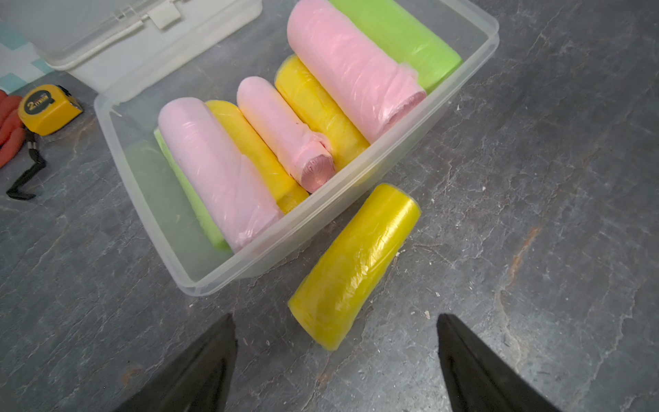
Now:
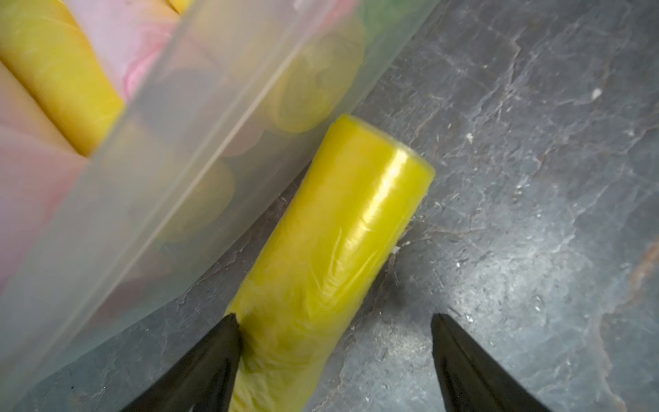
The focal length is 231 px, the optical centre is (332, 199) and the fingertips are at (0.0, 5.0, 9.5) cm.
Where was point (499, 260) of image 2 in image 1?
[450, 261]
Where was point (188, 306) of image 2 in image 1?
[257, 288]
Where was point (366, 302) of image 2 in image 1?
[380, 284]
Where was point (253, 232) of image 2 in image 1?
[313, 239]
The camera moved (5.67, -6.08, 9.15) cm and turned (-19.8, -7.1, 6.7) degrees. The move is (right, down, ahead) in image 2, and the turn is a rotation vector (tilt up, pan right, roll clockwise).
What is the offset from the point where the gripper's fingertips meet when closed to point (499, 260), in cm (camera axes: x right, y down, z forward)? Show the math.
Match in image 1: (450, 261)
Lens distortion: small
With the camera's turn undone = (450, 261) rotated by (19.8, 7.1, -6.7) degrees = (488, 165)
Shift in y = 165 - 260 = -95 px
Pixels from centre = 165 - 199 = -34 px
Depth = (focal length * move down - pixels from centre * move ahead) / shift = (231 * (-6.08) - (-34) * 9.15) / (-95) = (-1404.48 - (-311.1)) / (-95) = -1093.38 / (-95) = 11.5 cm
Right of the camera ≈ 8.4 cm
Down from the camera ≈ 2.9 cm
Offset = (right, down, depth) - fingertips = (8.4, 2.9, 11.5) - (0.0, 5.0, 9.5) = (8.4, -2.1, 2.0) cm
Would the fingertips close on that exact spot? no
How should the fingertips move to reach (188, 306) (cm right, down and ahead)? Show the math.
Match in image 1: (257, 288)
Lens distortion: small
With the camera's turn undone = (257, 288) rotated by (19.8, 7.1, -6.7) degrees = (297, 209)
Shift in x = 297 - 188 = 109 px
Pixels from centre = 297 - 332 = -35 px
Depth = (focal length * move right - pixels from centre * move ahead) / shift = (231 * 5.67 - (-35) * 9.15) / 109 = (1309.77 - (-320.25)) / 109 = 1630.02 / 109 = 15.0 cm
Right of the camera ≈ -9.4 cm
Down from the camera ≈ 6.5 cm
Offset = (right, down, depth) - fingertips = (-9.4, 6.5, 15.0) - (0.0, 5.0, 9.5) = (-9.4, 1.5, 5.5) cm
Would the fingertips close on that exact spot? no
